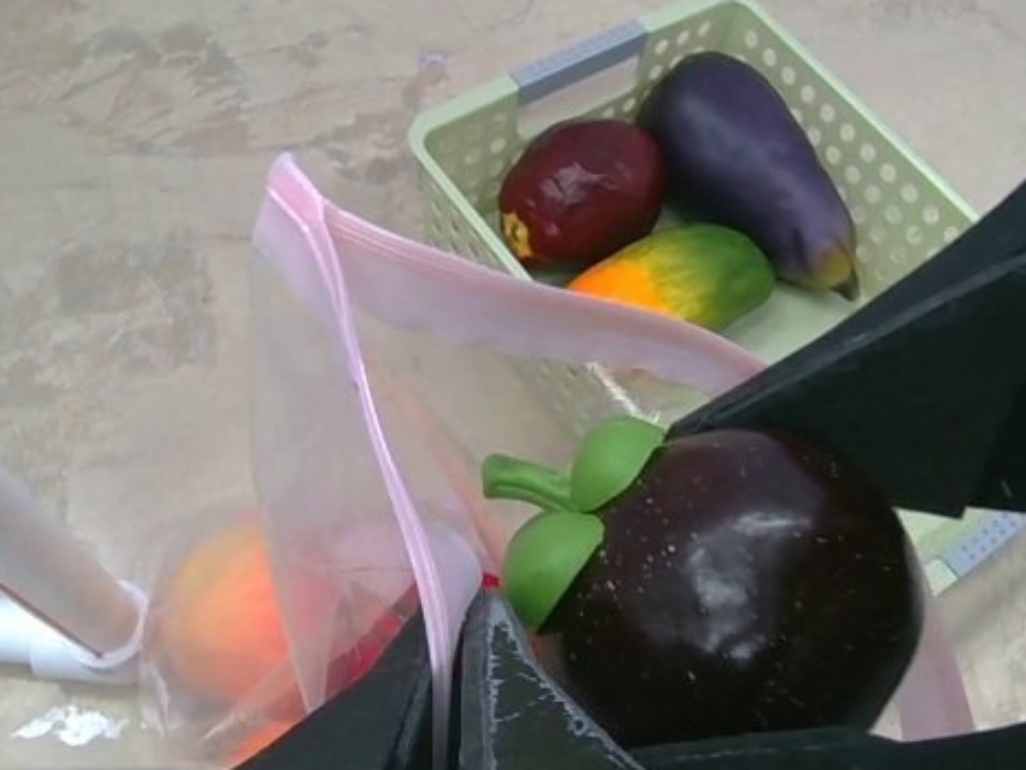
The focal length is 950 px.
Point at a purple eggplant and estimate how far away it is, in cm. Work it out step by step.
Pixel: (746, 179)
Opposite edges: (671, 73), (823, 290)
Size in the image = √((823 − 671)² + (290 − 73)²) = 265 px
Real size ≈ 13.5 cm
Distance = focal length × real size / size in the image = 950 × 13.5 / 265 = 48.4 cm
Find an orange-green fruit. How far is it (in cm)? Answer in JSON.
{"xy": [693, 272], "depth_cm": 44.2}
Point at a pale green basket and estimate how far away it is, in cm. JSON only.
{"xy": [596, 76], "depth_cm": 47.3}
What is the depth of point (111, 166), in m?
0.49
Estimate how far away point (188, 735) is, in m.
0.38
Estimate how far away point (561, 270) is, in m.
0.47
